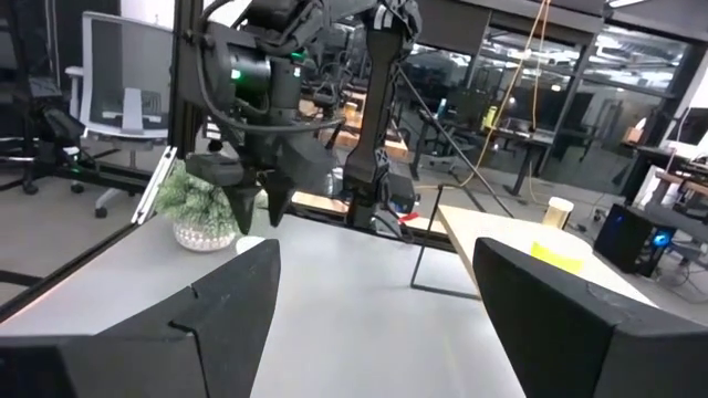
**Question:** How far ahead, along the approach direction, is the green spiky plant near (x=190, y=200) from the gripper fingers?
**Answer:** 364 millimeters

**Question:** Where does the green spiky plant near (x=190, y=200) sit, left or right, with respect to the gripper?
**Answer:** Left

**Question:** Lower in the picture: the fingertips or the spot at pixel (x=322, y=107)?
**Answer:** The fingertips

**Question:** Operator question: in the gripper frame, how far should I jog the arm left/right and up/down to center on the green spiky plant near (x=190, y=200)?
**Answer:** 233 millimeters left, 124 millimeters down

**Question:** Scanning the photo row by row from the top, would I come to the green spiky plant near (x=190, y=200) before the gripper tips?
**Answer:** Yes

